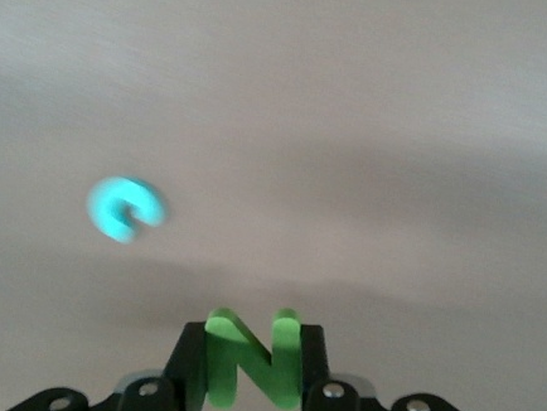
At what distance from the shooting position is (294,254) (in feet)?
0.65

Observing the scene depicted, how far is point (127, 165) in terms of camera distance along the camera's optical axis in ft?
0.63

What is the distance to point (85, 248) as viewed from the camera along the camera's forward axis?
7.85 inches

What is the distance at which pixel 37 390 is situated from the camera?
0.21 metres

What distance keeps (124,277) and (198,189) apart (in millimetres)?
48

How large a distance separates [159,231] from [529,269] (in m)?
0.15

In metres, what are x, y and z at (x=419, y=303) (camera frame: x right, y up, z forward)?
(0.060, -0.040, 0.202)

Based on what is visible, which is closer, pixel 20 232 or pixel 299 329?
pixel 299 329

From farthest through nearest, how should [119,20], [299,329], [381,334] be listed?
1. [381,334]
2. [119,20]
3. [299,329]

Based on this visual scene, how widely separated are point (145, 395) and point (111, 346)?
98 mm

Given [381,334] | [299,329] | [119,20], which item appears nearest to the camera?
[299,329]

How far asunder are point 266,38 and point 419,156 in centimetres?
7.5

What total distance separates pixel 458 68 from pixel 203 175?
10.7cm

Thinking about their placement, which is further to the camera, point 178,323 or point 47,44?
point 178,323

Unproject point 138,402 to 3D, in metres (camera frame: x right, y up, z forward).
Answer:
(-0.031, -0.045, 0.115)

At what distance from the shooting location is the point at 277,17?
181 millimetres

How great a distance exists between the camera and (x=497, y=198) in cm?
19.3

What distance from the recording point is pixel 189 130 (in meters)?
0.19

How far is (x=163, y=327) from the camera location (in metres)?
0.20

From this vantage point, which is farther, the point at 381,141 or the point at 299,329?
the point at 381,141

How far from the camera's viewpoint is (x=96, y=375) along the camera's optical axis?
210mm

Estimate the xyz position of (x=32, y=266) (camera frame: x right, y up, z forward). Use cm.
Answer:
(-9.8, -2.5, 20.1)

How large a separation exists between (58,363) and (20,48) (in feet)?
0.42
